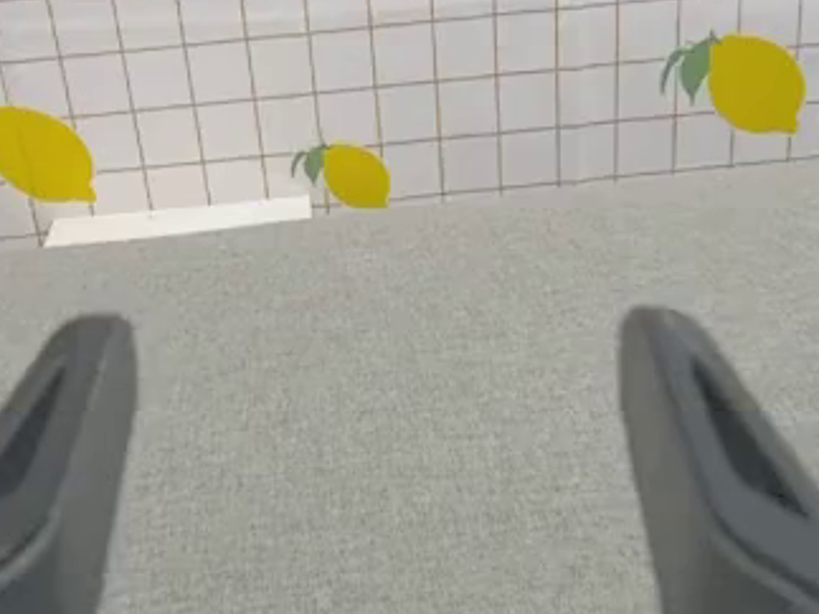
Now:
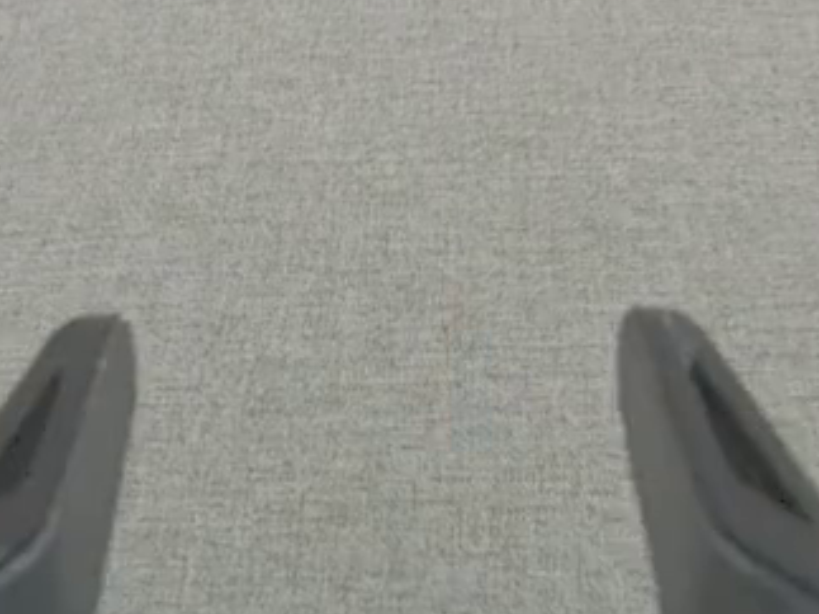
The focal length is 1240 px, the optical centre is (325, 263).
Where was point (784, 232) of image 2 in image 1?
out of view
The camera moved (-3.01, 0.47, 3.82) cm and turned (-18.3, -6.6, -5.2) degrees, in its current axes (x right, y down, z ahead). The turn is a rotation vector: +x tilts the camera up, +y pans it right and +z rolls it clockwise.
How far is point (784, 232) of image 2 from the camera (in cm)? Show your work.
Same point in image 1: out of view, so can't triangulate
Depth ≈ 26.1 cm
